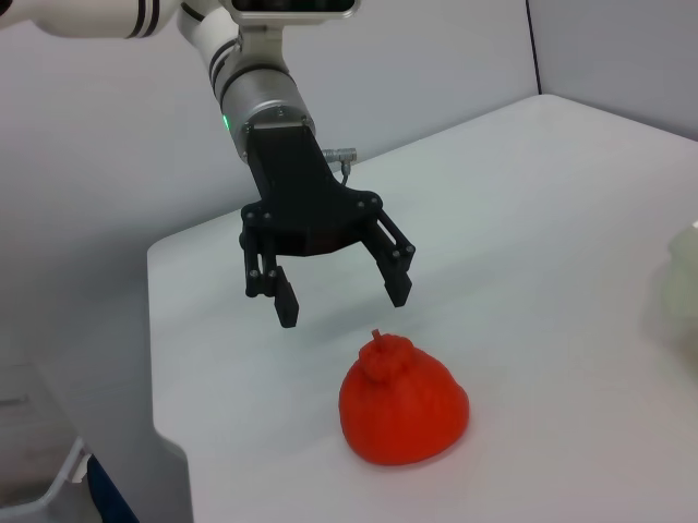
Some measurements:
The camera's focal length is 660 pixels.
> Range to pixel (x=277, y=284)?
0.426 metres
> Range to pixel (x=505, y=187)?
0.729 metres
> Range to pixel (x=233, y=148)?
0.849 metres
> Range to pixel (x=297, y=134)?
0.463 metres
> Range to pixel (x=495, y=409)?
0.450 metres
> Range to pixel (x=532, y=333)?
0.506 metres
